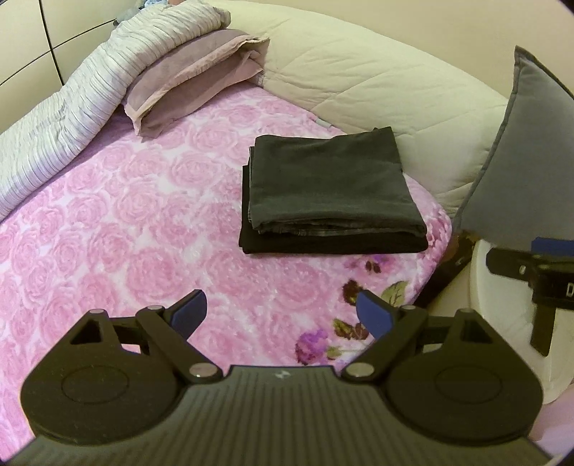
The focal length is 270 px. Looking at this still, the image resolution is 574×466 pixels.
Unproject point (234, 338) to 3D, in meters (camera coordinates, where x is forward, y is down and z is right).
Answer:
(0.362, 0.156, -0.074)

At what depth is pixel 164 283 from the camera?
0.404 m

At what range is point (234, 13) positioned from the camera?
27.70 inches

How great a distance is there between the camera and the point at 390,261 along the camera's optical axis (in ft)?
1.421

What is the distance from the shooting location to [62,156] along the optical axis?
1.742ft

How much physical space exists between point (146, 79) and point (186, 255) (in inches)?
20.28

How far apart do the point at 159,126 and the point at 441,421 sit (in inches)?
30.70

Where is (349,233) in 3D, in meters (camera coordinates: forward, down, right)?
(0.421, 0.004, 0.101)

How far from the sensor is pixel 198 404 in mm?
50

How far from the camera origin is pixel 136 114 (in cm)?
57.7

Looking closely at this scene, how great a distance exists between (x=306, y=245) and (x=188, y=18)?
711mm

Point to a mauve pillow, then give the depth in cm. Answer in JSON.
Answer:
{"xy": [191, 72], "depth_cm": 61.4}

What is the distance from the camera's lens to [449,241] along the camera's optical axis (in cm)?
48.1

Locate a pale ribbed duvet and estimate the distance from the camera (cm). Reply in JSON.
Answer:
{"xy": [83, 104], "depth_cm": 53.2}

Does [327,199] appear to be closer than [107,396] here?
No

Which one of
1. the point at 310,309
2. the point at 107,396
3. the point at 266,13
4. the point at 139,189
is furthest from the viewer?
the point at 266,13

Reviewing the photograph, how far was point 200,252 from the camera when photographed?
0.440 meters

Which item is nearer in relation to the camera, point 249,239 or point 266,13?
point 249,239

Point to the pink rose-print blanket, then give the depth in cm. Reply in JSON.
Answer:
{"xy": [118, 215], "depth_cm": 45.9}

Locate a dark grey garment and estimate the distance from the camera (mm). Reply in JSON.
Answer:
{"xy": [329, 186], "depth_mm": 458}

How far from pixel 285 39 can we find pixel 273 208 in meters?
0.561
